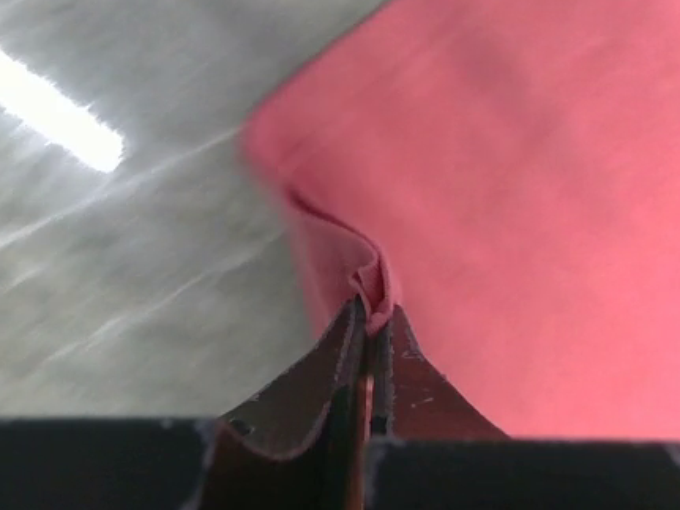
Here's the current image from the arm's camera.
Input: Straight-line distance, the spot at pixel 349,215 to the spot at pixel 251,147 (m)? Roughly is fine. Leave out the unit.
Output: 0.04
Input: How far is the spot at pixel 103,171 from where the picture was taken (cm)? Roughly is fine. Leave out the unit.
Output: 18
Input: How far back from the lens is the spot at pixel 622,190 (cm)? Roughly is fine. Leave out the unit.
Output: 21
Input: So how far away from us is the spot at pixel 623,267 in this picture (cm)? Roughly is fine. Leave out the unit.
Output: 22
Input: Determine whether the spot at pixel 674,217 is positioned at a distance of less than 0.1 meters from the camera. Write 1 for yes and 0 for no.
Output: 0
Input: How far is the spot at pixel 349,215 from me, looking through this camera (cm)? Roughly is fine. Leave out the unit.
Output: 20
